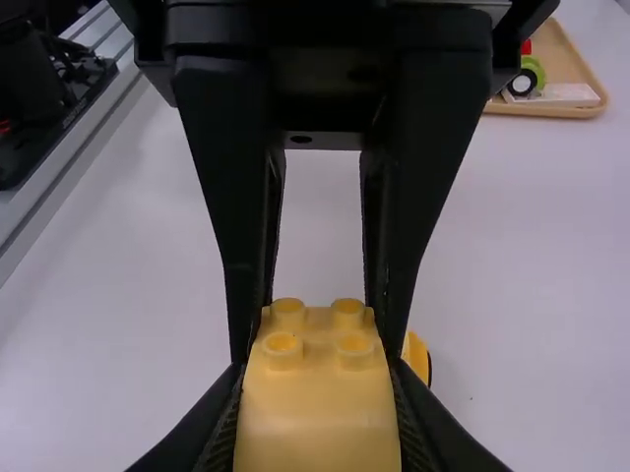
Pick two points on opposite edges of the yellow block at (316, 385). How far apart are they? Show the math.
True size: about 3.1 cm
Endpoints: (243, 385), (391, 385)
Size in pixels = 391 - 243 = 148 px
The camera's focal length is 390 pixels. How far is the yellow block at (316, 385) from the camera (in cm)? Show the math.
Depth = focal length * true size / size in pixels = 390 * 3.1 / 148 = 8.2 cm
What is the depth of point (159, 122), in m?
0.423
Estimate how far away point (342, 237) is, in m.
0.315
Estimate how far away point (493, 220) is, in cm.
32.4
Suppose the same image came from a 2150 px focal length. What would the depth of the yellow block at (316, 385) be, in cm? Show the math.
Depth = focal length * true size / size in pixels = 2150 * 3.1 / 148 = 45.0 cm
